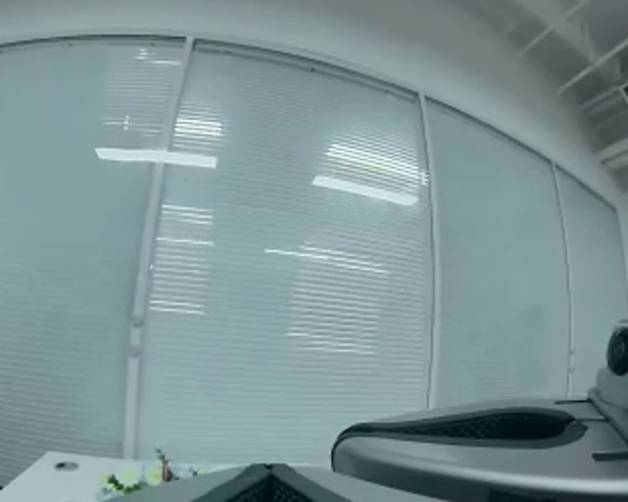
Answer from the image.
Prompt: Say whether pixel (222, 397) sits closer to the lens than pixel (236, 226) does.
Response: Yep.

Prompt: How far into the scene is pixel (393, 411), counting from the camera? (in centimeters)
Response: 106.6 cm.

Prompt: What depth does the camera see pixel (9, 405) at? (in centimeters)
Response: 61.6 cm.

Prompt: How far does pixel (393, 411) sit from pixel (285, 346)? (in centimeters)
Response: 50.1 cm.

